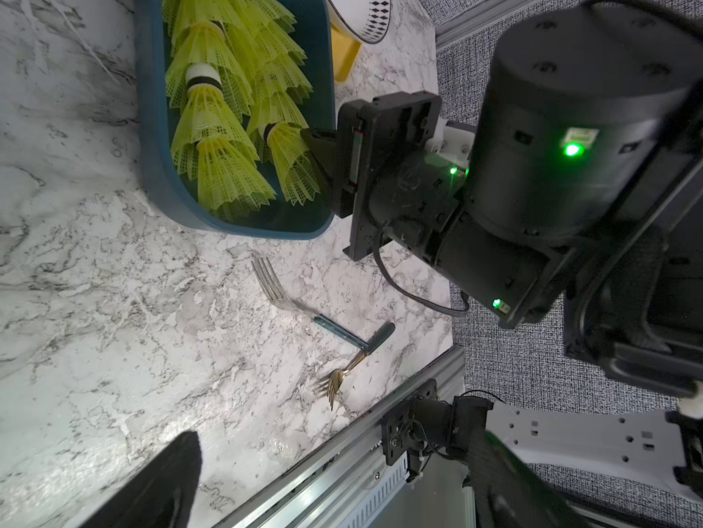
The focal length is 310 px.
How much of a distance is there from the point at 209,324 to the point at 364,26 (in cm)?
42.6

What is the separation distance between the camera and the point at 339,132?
0.176m

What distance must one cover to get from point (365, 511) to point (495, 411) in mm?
216

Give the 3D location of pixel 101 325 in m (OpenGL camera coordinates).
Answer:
(-0.165, -0.038, -0.193)

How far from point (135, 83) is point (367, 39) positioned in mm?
307

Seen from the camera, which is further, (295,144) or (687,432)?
(687,432)

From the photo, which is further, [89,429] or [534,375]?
[534,375]

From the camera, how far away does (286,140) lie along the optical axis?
0.249 metres

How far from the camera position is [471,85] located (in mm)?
764

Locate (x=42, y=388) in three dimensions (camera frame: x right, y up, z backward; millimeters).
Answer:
(-181, -68, -168)

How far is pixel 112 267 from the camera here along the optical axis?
7.84 inches

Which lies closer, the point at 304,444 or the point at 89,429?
the point at 89,429

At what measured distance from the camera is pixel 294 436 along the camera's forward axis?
32.8 centimetres

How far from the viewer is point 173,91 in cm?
22.6

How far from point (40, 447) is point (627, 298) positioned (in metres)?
0.296

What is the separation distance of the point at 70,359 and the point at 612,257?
28.0 cm

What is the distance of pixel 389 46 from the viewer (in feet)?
1.799

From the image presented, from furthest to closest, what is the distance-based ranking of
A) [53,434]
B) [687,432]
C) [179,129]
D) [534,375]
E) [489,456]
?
1. [534,375]
2. [687,432]
3. [179,129]
4. [53,434]
5. [489,456]

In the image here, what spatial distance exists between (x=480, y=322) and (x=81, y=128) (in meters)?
0.797

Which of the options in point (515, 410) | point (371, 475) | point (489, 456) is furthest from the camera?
point (371, 475)

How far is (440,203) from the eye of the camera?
0.520 ft

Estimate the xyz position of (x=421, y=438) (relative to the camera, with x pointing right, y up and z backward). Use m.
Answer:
(0.112, -0.267, -0.515)

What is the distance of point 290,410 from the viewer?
32.3 cm
